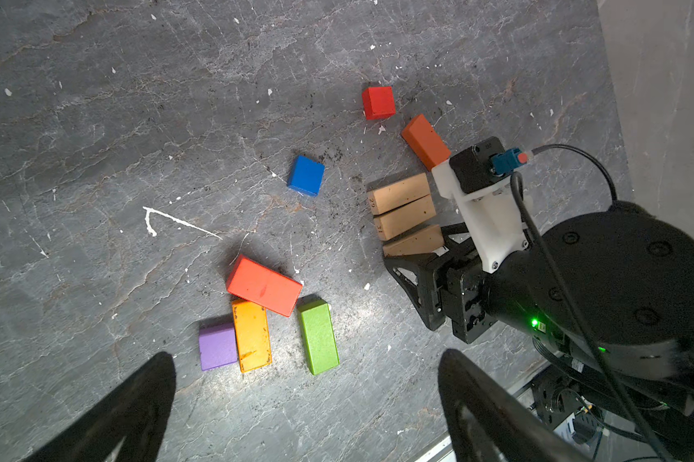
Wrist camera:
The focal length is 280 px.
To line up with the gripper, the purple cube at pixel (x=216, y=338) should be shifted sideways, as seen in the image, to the right.
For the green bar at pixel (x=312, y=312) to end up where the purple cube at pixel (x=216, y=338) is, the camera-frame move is 8 cm to the left, 1 cm down and 3 cm back.
